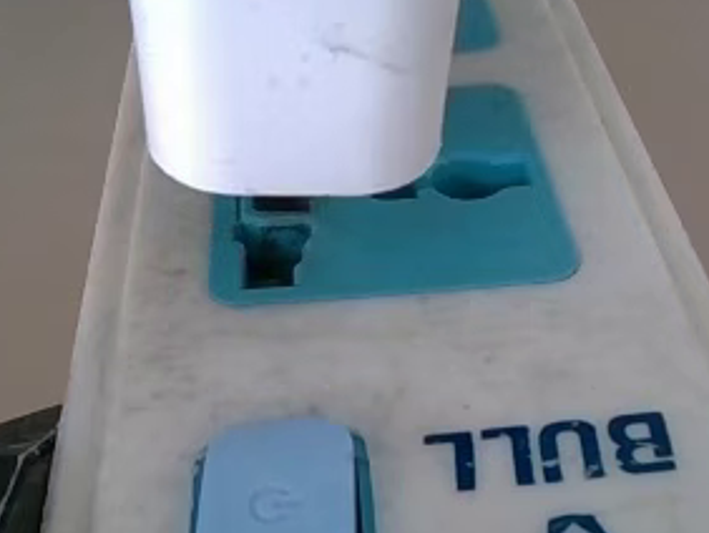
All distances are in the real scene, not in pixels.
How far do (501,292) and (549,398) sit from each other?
12 millimetres

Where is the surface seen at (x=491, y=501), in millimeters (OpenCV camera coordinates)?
(10, 17, 71)

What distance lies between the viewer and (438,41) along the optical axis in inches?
3.15

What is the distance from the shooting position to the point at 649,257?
0.297 ft

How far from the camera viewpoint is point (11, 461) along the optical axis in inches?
3.07

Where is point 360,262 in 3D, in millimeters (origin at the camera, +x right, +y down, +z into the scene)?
(1, 0, 89)

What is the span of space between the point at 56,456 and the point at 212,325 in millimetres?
17

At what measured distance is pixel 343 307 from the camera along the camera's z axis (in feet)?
0.280

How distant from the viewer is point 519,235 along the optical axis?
0.092m

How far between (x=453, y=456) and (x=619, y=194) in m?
0.035

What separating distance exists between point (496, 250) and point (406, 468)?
0.99 inches

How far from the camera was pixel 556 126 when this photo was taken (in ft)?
0.339

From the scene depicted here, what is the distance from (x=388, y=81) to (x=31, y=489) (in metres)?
0.043

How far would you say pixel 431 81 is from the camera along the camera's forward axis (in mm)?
82

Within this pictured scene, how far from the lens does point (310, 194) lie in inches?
3.39

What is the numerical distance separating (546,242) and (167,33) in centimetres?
3.9

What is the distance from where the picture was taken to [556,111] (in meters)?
0.105

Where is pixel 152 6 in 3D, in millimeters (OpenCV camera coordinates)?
(-15, -19, 74)
